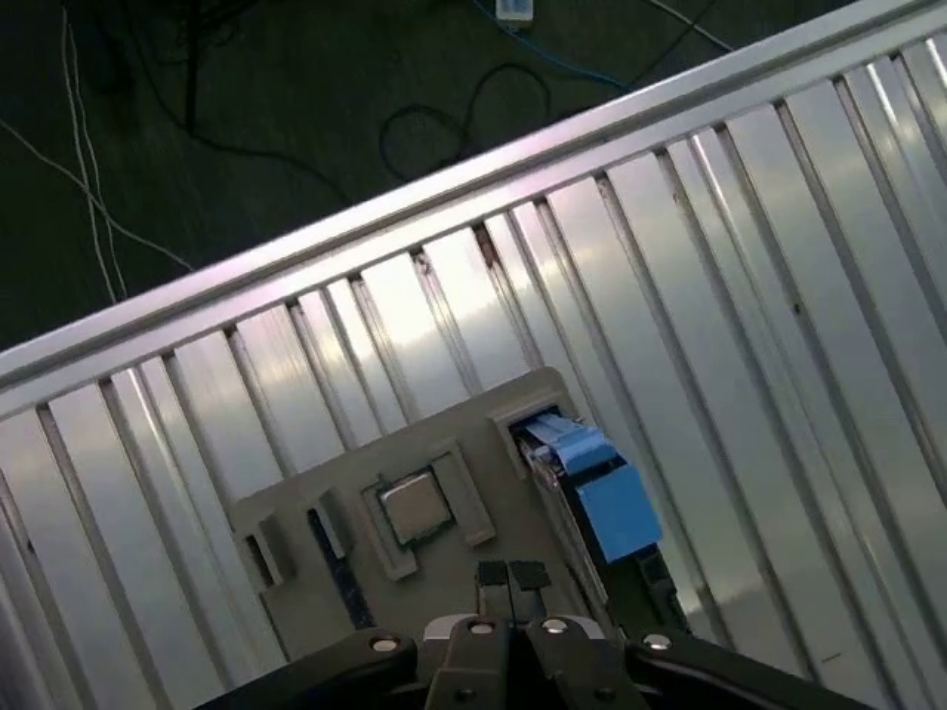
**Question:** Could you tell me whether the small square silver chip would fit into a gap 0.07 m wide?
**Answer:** yes

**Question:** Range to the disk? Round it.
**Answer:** 0.19 m

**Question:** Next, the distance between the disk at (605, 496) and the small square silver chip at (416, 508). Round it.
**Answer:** 0.16 m

